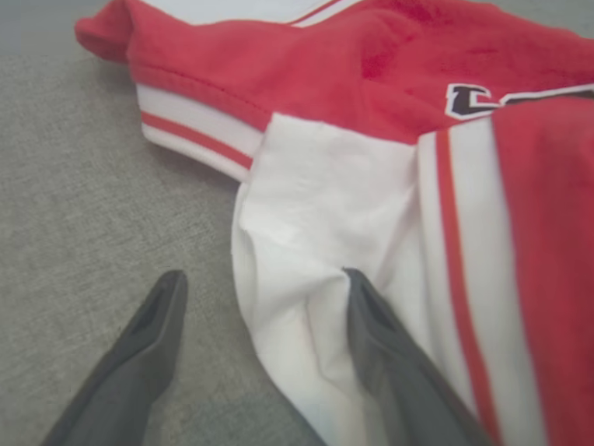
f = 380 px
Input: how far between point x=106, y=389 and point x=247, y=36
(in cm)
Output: 11.1 cm.
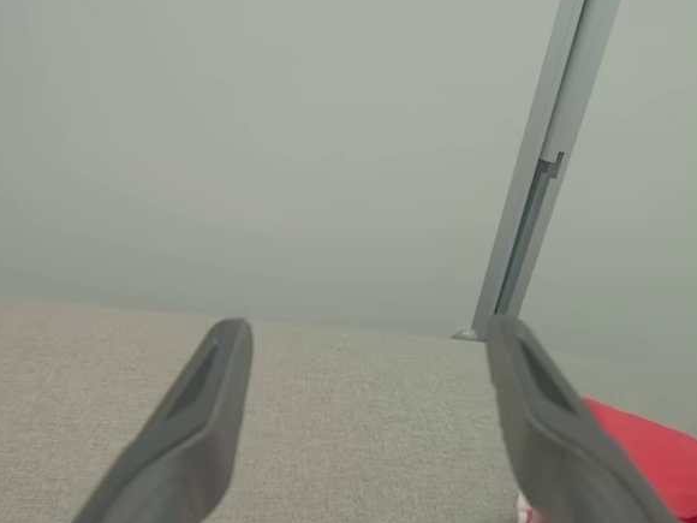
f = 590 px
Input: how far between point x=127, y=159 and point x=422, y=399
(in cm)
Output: 45.8 cm.
